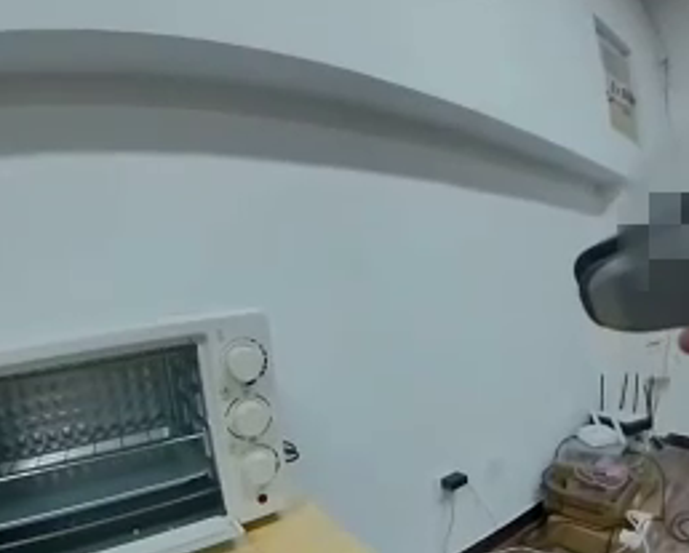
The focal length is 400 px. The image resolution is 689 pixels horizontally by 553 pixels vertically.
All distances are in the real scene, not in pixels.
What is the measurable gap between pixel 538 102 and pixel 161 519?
58.29 inches

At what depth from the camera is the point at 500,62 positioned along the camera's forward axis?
115.3cm

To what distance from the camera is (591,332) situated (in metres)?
1.650

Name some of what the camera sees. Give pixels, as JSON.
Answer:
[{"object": "oven", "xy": [81, 455]}]

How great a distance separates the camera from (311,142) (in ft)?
3.238

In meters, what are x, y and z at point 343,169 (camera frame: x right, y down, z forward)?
(-0.005, -0.270, 1.029)

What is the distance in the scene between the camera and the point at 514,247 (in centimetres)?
136.8

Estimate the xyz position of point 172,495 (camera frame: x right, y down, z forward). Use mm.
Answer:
(-219, 262, 431)

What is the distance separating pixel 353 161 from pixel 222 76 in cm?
37.3

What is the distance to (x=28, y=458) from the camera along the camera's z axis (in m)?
0.500

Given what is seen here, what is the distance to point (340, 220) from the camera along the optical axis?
1.014 m

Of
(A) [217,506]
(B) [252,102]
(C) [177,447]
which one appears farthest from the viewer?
(B) [252,102]

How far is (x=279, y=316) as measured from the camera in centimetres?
90.9

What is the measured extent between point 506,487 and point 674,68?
2708mm

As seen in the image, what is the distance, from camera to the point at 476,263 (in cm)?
126.1

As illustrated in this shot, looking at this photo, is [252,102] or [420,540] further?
[420,540]

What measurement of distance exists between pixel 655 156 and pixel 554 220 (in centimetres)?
105.1

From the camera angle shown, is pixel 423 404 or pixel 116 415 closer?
pixel 116 415
